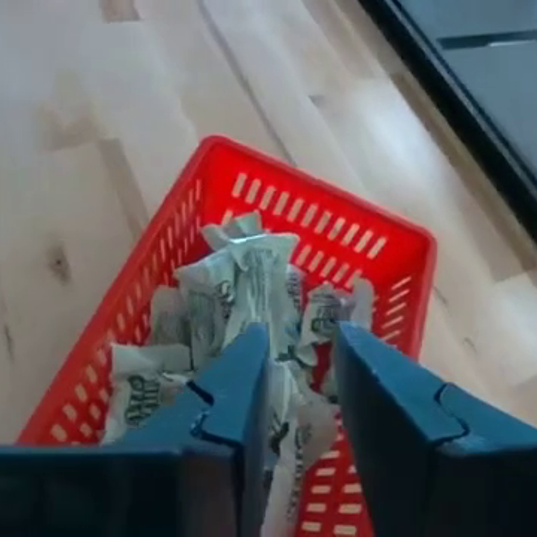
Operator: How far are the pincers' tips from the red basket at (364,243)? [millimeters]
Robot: 127 mm away.
